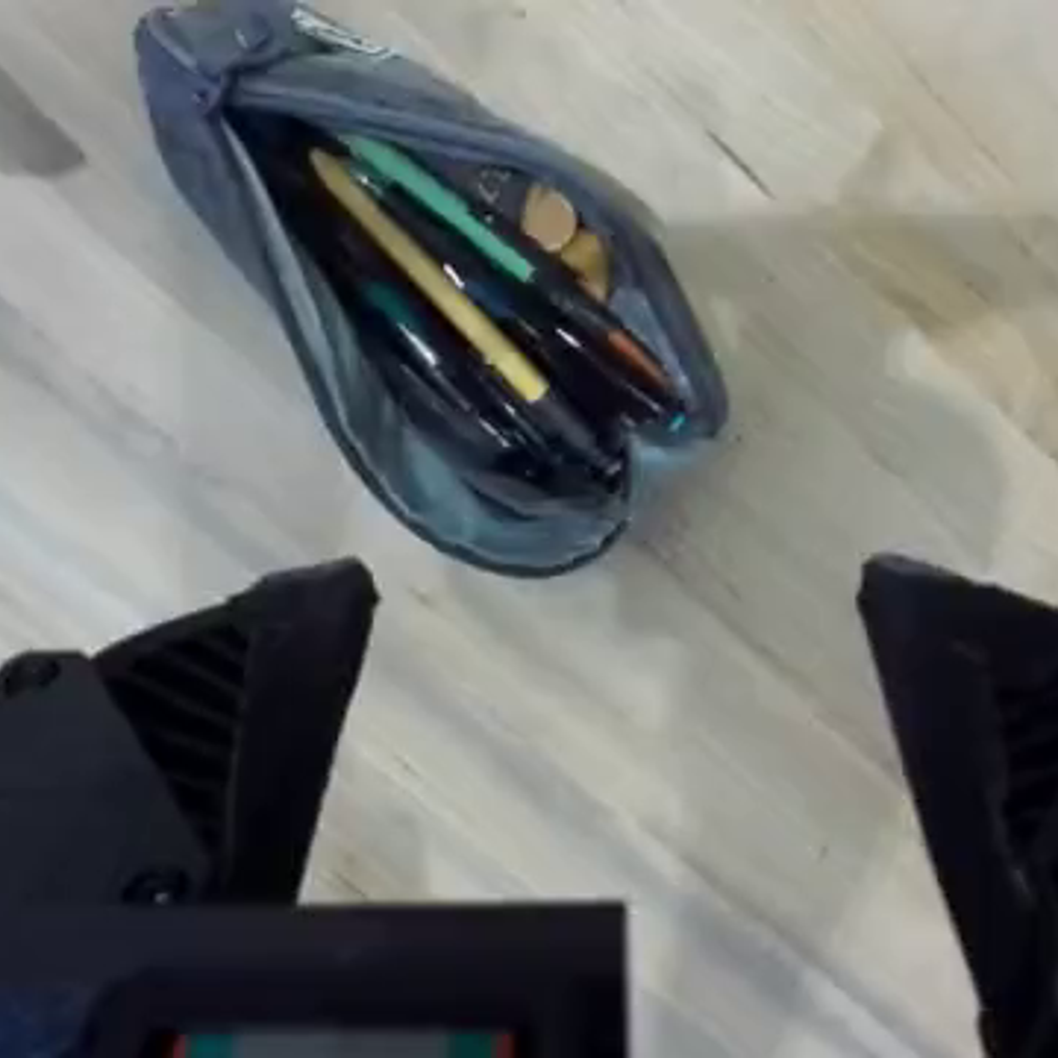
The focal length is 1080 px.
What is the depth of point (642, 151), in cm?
39.6
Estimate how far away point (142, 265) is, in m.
0.414
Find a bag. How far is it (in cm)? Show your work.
Position in the image: (245, 163)
Endpoints: (290, 337), (576, 157)
Size in pixels = sqrt((576 - 290)**2 + (337 - 157)**2) = 338 px
True size ~ 10.3 cm
Distance from the camera = focal length * true size / size in pixels = 1080 * 10.3 / 338 = 32.9 cm
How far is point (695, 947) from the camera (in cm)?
47.1
